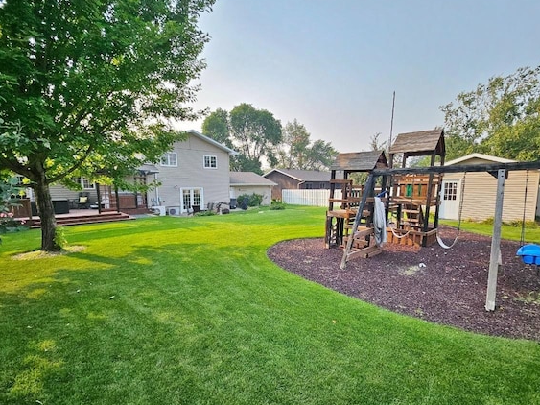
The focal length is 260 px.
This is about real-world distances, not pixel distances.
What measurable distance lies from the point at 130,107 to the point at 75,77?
1.64 meters

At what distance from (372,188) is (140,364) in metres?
6.21

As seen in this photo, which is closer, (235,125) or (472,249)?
(472,249)

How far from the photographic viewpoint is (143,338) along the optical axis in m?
2.96

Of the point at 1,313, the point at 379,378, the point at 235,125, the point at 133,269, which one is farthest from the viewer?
the point at 235,125

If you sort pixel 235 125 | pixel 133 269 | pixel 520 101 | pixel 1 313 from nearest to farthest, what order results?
pixel 1 313 → pixel 133 269 → pixel 520 101 → pixel 235 125

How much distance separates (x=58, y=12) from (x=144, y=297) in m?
5.49

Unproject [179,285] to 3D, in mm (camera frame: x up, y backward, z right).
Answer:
(-1503, -4592, -1618)

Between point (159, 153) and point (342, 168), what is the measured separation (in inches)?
206

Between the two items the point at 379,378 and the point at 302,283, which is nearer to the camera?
the point at 379,378

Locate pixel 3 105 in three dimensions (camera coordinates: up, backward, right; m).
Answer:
(1.62, -4.39, -4.45)

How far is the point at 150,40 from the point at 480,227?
542 inches

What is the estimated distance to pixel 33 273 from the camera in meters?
5.22

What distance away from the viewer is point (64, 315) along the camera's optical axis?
350 cm

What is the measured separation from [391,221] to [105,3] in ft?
35.3

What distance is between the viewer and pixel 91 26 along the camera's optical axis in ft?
16.7

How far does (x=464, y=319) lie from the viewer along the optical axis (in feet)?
11.3

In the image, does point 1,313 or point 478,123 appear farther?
point 478,123

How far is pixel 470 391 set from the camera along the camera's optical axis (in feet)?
6.93

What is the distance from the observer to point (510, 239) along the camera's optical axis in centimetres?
847

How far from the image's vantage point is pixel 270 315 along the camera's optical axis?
351cm

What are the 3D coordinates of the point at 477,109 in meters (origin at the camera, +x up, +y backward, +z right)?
(8.01, -22.10, 18.04)

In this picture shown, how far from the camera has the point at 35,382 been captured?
7.42 ft
